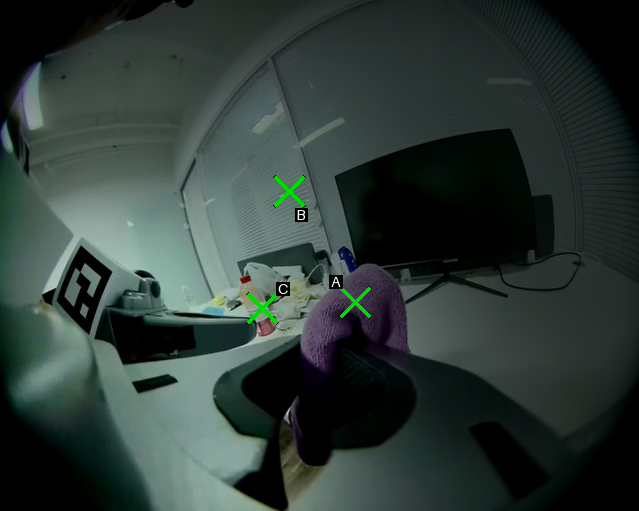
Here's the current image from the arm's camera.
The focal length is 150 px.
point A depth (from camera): 3.4in
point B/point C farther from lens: Point B
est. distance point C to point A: 16.1in
